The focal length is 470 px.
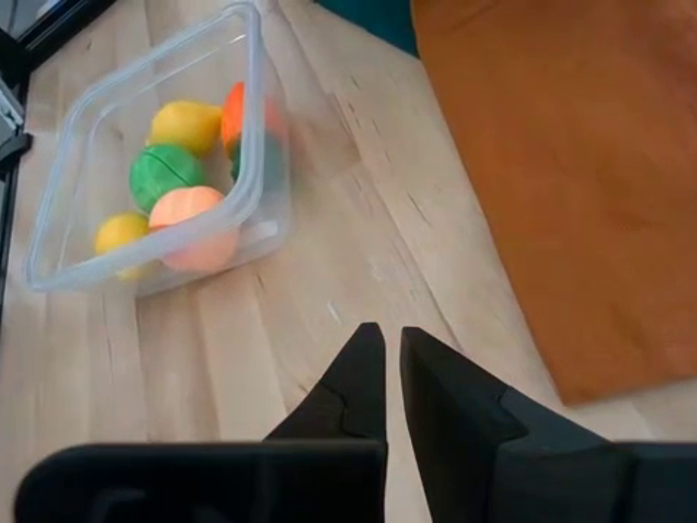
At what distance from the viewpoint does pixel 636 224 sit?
7.88 inches

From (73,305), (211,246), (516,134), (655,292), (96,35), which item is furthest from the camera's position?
(96,35)

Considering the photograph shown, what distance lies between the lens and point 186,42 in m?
0.326

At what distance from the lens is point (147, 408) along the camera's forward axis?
0.278 m

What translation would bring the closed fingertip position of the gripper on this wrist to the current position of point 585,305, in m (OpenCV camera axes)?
(0.090, -0.001, 0.087)

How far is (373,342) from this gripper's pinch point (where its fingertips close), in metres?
0.015

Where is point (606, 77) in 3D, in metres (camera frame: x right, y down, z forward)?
(0.126, -0.090, 0.234)

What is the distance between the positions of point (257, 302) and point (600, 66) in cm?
22.1

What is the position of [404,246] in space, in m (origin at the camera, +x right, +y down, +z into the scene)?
(0.029, -0.008, 0.250)

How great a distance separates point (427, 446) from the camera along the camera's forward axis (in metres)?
0.080

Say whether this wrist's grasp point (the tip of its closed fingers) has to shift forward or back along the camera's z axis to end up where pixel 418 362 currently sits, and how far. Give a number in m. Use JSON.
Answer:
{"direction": "back", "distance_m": 0.024}

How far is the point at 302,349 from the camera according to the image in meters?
0.250

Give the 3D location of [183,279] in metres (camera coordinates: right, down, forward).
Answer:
(-0.107, 0.012, 0.301)

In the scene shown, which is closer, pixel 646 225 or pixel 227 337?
pixel 646 225

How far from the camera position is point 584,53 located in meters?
0.245

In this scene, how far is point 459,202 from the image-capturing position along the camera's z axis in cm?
24.7

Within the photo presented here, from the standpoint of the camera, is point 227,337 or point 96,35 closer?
point 227,337

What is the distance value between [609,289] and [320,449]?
19.3cm

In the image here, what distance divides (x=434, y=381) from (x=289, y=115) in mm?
294

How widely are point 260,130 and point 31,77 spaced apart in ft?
1.831

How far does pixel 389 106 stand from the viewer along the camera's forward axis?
0.298m

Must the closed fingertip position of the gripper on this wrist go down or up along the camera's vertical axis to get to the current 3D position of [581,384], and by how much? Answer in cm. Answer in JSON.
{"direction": "down", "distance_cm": 2.8}

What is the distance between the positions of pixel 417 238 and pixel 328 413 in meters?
0.190

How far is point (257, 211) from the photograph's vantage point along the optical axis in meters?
0.283

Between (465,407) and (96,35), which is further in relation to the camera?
(96,35)

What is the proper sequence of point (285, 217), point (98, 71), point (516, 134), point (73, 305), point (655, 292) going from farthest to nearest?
point (98, 71)
point (73, 305)
point (285, 217)
point (516, 134)
point (655, 292)

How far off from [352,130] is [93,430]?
0.826 ft
